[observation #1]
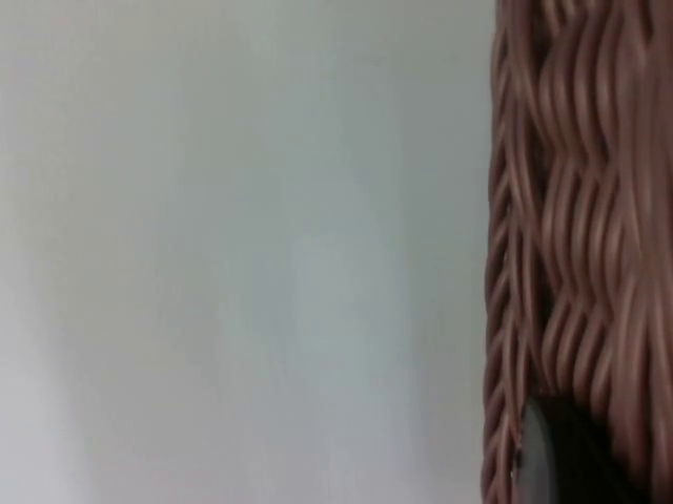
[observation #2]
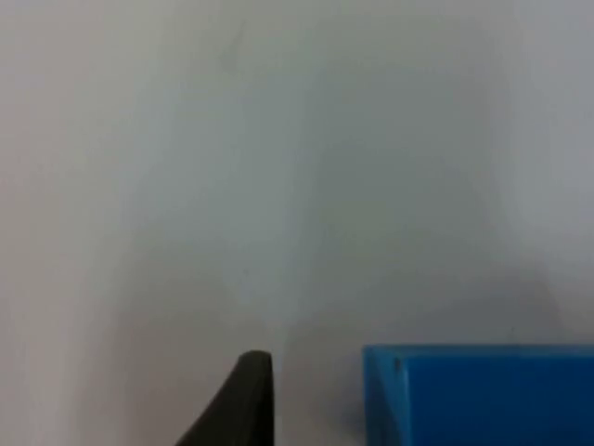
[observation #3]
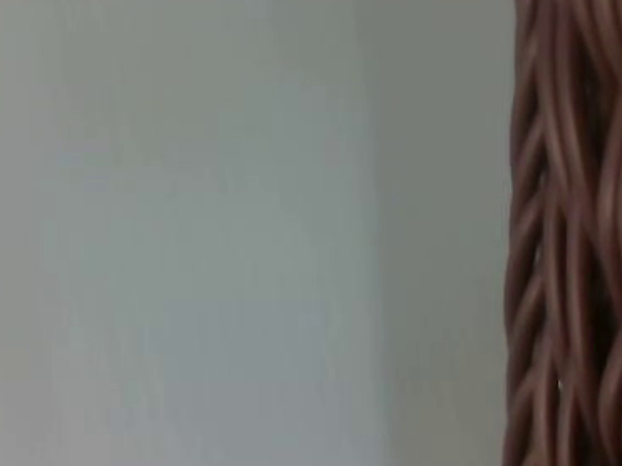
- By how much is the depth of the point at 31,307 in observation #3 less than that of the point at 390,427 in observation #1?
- 4.1 cm
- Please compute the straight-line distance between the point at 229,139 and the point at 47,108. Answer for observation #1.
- 6.1 cm
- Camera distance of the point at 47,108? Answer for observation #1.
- 21.2 cm
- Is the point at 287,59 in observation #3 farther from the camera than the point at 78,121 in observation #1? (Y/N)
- Y
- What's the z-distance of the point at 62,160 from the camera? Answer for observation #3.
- 23.2 cm
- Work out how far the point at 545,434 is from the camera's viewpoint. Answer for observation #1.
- 12.4 cm
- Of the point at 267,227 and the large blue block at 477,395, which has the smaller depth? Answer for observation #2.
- the large blue block at 477,395
